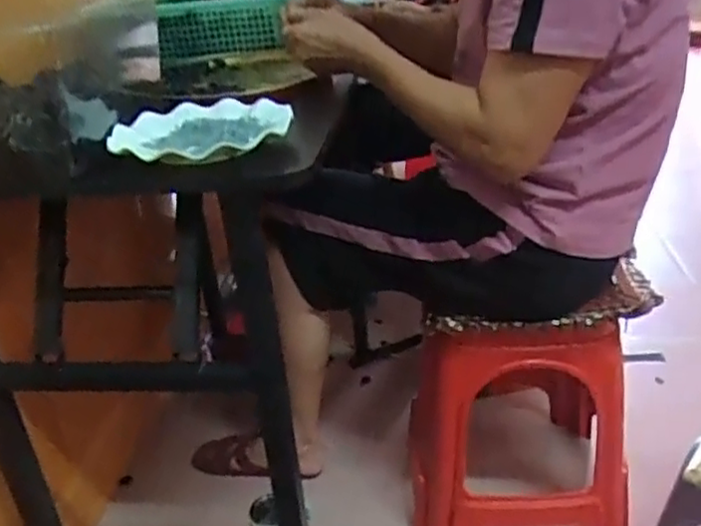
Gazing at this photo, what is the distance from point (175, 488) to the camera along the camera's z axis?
4.457ft

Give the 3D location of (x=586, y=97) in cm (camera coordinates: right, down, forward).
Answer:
(25.9, -18.2, 75.7)

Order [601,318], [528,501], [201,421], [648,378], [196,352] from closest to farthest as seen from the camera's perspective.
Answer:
[196,352]
[601,318]
[528,501]
[201,421]
[648,378]

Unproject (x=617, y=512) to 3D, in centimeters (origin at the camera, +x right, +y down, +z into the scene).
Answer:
(41.1, 38.4, 106.1)

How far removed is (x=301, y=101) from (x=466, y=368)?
1.565 ft

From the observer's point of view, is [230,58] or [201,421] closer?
[230,58]

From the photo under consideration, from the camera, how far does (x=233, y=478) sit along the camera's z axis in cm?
131.4

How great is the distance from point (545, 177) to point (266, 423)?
18.04 inches

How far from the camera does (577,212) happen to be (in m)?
0.826

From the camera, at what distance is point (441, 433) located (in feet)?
3.606

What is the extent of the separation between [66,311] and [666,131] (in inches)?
29.44

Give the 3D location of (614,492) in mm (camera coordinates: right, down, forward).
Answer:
(398, 345, 1038)

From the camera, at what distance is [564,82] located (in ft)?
2.563

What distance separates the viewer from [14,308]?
0.786 m

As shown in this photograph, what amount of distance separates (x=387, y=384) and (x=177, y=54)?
2.688 ft

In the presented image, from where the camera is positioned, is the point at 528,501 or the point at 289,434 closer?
the point at 289,434

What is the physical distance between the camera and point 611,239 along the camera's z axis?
0.868m

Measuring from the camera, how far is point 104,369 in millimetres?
805

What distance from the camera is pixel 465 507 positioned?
1069mm

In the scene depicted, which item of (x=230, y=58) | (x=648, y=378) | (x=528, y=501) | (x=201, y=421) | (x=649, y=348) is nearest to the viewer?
(x=528, y=501)

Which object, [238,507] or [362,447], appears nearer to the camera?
[238,507]

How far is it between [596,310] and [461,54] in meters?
0.379

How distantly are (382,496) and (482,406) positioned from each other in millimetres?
329
